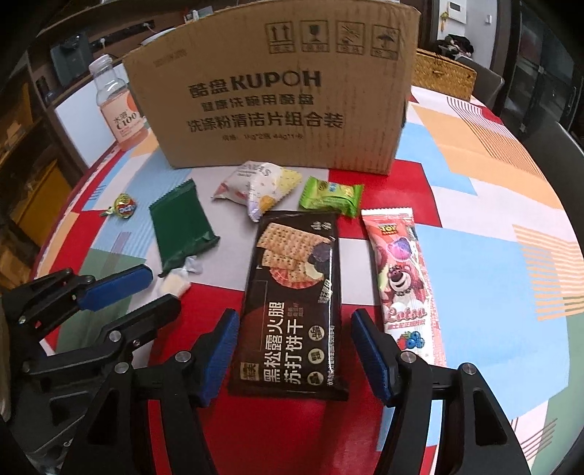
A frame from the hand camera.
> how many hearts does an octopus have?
an octopus has three hearts.
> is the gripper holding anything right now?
no clear grip is visible, but its open fingers are on either side of a dark brown snack pack.
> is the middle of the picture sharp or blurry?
sharp
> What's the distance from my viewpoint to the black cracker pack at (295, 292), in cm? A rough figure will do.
The depth is 12cm.
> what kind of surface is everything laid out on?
it's a table covered with a colorful, patterned cloth.
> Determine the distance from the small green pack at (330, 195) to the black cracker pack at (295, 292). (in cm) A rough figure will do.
They're about 8cm apart.
